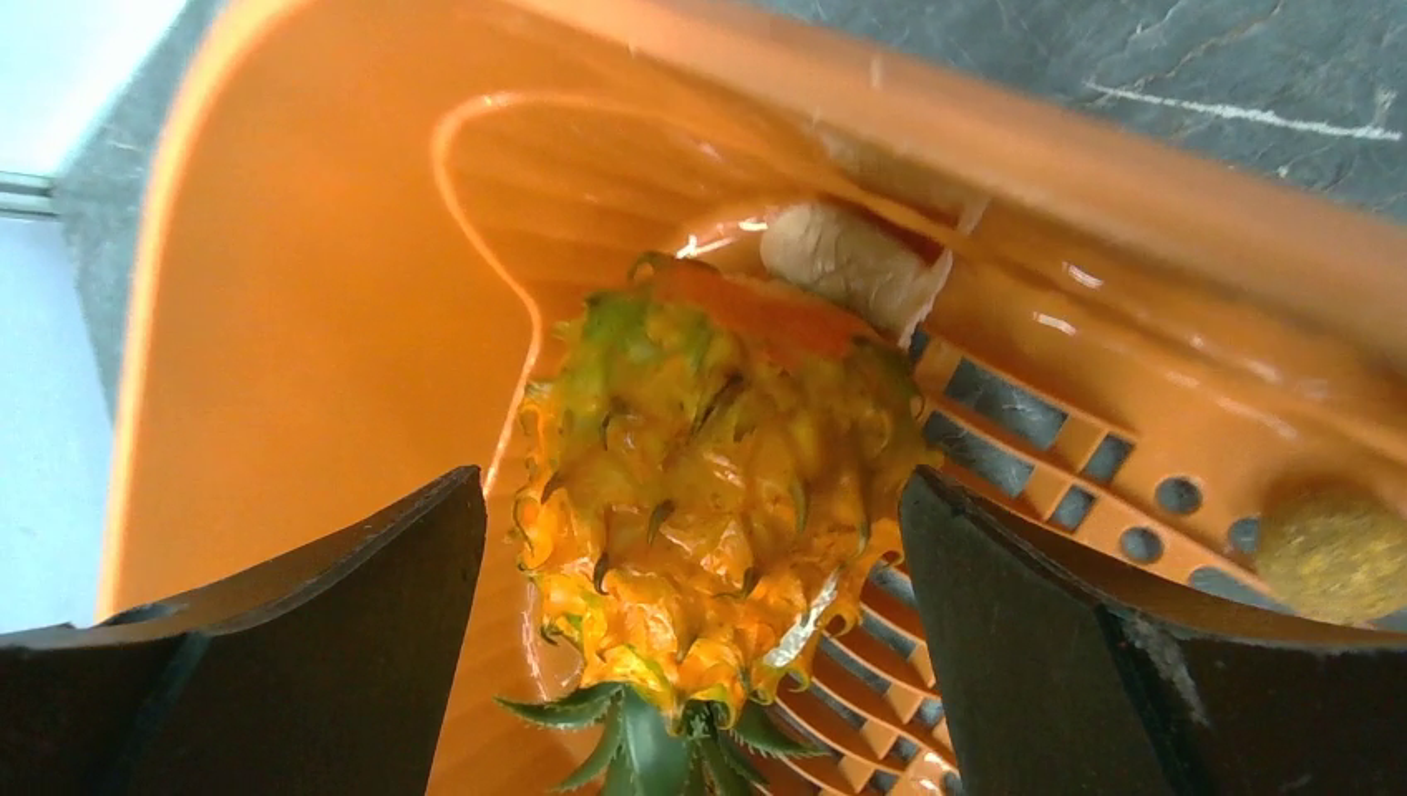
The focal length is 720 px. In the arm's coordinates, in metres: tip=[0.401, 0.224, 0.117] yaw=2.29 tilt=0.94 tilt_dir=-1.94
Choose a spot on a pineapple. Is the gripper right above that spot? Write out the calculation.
Pineapple: pixel (714, 514)
Going straight down, the gripper lands at: (705, 477)
Offset right in the picture ~ 0.003 m
Offset up in the picture ~ -0.008 m
Picture right, in the arm's axes = (cos(yaw), sin(yaw)) = (cos(2.29), sin(2.29)) = (-0.659, 0.752)
Picture up, in the arm's axes = (-sin(yaw), cos(yaw)) = (-0.752, -0.659)
Move = offset right * picture right + offset up * picture up = 0.003 * (-0.659, 0.752) + (-0.008) * (-0.752, -0.659) = (0.004, 0.008) m
New position = tip + move = (0.401, 0.224) + (0.004, 0.008) = (0.405, 0.232) m
Length of the move = sqrt(0.004**2 + 0.008**2) = 0.009 m
Lined up (within 0.02 m)? 0.009 < 0.02, so yes
